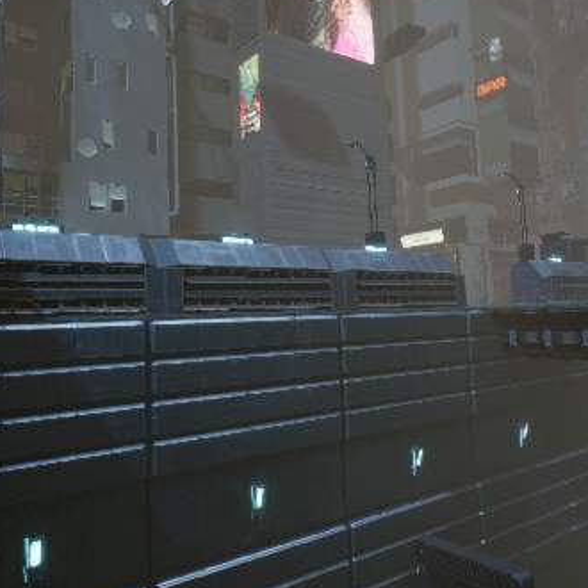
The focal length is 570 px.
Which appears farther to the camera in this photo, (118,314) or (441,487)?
(441,487)

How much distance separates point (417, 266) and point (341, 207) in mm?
12827

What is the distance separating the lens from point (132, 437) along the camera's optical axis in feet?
43.0

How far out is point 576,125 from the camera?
6976 cm

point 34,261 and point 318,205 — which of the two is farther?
point 318,205

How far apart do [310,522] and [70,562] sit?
257 inches

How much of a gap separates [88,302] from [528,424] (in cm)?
1734

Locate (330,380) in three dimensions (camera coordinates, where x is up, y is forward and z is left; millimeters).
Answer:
(-2480, 16928, -1046)

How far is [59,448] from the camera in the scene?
12.2 m

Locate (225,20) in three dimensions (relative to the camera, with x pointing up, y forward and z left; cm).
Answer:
(1585, 3193, 399)

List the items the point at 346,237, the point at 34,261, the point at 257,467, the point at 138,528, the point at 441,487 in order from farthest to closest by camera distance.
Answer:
the point at 346,237, the point at 441,487, the point at 257,467, the point at 138,528, the point at 34,261

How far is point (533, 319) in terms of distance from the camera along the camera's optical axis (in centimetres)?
2023

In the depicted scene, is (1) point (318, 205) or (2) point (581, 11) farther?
(2) point (581, 11)

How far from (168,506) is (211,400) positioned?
2.64 metres

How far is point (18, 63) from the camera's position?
27918mm

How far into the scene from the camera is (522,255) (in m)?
28.6

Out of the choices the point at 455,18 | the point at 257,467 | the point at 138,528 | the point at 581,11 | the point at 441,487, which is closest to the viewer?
the point at 138,528

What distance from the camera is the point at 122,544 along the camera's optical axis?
42.9ft

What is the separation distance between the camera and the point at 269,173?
96.9 feet

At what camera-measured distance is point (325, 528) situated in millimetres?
16634

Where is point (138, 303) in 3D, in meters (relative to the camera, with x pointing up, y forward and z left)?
(-0.20, 14.03, 3.87)

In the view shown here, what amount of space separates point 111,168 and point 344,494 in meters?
17.7

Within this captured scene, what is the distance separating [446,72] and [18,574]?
179 feet
